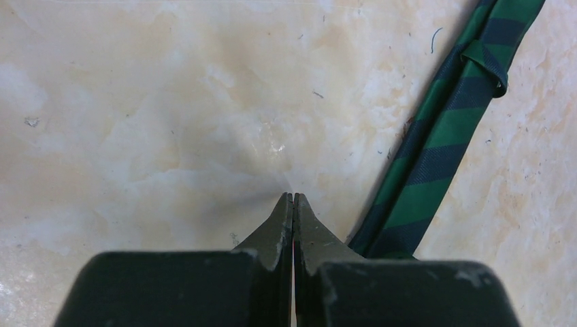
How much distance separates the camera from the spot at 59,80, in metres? 0.12 m
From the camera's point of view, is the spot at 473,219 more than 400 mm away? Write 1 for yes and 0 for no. 0
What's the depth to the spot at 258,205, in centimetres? 15 cm
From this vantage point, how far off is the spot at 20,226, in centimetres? 11 cm
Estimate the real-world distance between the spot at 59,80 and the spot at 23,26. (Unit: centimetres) 2 cm
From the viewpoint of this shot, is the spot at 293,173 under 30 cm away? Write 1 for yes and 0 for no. 1
